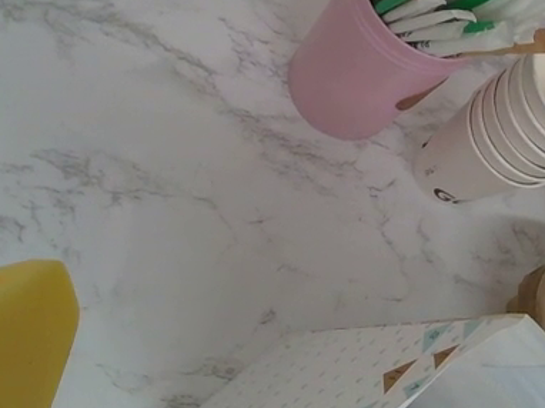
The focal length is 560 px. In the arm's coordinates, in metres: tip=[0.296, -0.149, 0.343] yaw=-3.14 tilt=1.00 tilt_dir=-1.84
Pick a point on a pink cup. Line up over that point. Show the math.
Pink cup: at (355, 74)
Where the gripper would land: (158, 355)
Offset right in the image ≈ 0.098 m
Offset up in the image ≈ 0.187 m
Image right, in the arm's axes = (cos(yaw), sin(yaw)) = (cos(-3.14), sin(-3.14)) = (-1.000, -0.002)
Image up, in the arm's axes = (-sin(yaw), cos(yaw)) = (0.002, -1.000)
Move = offset right × image right + offset up × image up = 0.098 × (-1.000, -0.002) + 0.187 × (0.002, -1.000) = (-0.098, -0.187) m
Target = tip + move = (0.296, -0.149) + (-0.098, -0.187) = (0.198, -0.336) m
Length of the move = √((-0.098)² + (-0.187)²) = 0.211 m
Lined up to begin with (within 0.02 m)? 0.211 ≥ 0.02, so no
